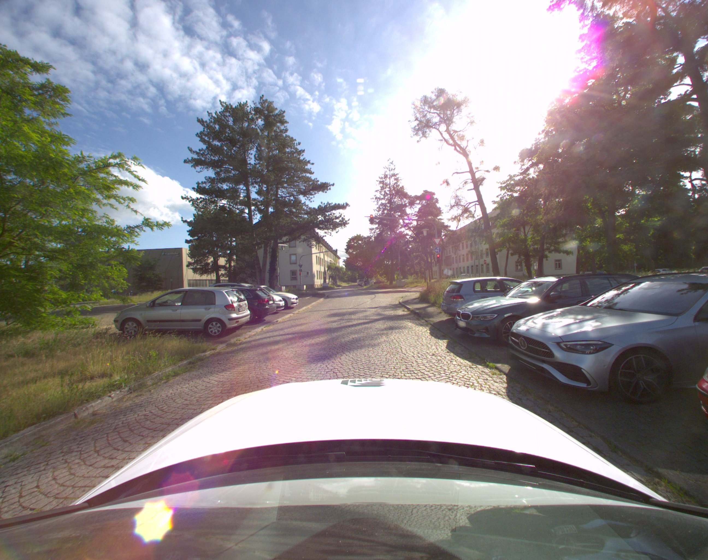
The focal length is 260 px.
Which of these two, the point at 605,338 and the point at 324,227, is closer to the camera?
the point at 605,338

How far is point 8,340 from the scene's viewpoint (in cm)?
642

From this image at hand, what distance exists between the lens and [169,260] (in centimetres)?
5775

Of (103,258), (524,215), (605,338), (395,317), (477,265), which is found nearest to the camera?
(605,338)

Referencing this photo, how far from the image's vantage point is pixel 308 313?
13.6 meters

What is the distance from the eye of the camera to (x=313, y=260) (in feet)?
189

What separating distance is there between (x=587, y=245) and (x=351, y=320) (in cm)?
2258

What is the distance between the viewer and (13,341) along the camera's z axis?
6489 mm

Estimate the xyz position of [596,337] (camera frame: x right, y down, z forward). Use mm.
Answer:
(2904, 715, 3234)

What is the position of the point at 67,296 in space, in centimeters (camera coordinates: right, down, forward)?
(-918, 56, 834)

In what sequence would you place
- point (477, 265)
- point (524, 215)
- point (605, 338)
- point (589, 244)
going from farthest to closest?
point (477, 265) > point (524, 215) > point (589, 244) > point (605, 338)

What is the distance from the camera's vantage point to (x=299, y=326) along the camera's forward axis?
9.55m

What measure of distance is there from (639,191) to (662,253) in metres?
106

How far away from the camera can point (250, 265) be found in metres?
51.0

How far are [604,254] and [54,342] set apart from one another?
32.7 meters

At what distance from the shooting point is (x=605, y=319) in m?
3.58

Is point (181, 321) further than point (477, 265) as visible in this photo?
No

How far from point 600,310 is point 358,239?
62.7 metres

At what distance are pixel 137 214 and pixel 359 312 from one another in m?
9.52

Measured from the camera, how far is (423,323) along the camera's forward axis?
925 centimetres

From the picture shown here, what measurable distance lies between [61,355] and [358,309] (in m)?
10.4

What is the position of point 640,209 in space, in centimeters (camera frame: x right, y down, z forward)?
(891, -215, 839)

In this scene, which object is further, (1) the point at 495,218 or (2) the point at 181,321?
(1) the point at 495,218
